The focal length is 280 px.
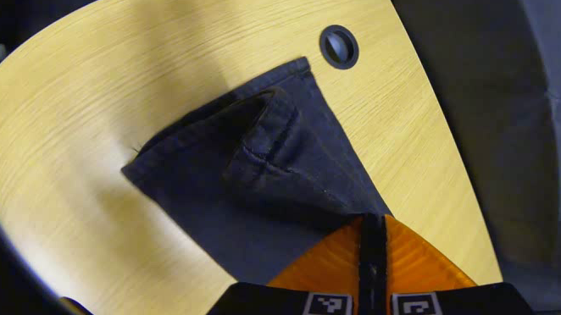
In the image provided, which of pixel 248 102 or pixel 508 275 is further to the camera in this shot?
pixel 508 275

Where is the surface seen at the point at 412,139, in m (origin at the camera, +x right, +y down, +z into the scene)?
(0.180, -0.026, 0.340)

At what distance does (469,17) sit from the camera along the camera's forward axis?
23.1cm

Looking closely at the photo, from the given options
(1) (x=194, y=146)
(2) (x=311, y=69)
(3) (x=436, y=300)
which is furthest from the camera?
(2) (x=311, y=69)

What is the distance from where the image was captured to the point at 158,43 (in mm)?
192

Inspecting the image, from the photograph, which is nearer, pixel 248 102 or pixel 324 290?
pixel 324 290

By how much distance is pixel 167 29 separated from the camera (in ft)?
0.64

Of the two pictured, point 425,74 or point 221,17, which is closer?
point 221,17

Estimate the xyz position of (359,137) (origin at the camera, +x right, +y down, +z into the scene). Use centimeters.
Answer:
(8.8, -2.5, 29.2)

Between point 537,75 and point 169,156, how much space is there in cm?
40.6

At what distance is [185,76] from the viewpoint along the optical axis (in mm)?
206

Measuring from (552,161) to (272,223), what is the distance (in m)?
0.40

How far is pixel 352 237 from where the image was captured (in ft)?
0.40

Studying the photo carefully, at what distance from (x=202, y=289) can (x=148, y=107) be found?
0.18 meters

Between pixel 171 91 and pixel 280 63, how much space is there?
107mm

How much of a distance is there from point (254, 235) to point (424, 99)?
1.056 ft

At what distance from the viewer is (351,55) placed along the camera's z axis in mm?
281

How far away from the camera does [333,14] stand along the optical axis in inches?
10.57

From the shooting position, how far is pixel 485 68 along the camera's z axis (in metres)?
0.26

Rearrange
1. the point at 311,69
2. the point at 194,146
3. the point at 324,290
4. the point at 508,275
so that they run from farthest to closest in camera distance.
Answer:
the point at 508,275 → the point at 311,69 → the point at 194,146 → the point at 324,290

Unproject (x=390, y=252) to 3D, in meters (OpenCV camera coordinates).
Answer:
(0.043, 0.048, 0.104)

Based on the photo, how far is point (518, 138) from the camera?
0.929 feet

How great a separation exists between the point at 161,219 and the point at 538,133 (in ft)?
1.51
